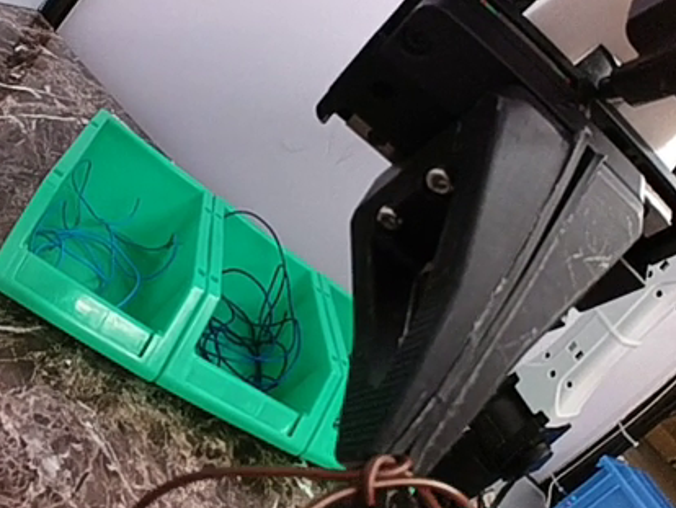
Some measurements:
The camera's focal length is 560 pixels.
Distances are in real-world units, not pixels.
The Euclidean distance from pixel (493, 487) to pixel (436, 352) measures 494 mm.
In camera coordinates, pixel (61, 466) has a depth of 260 mm.
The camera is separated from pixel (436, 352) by 97 mm.
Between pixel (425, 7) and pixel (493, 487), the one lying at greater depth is pixel (493, 487).
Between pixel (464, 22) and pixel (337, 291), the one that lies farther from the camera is pixel (337, 291).
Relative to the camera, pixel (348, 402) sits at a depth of 112 mm.
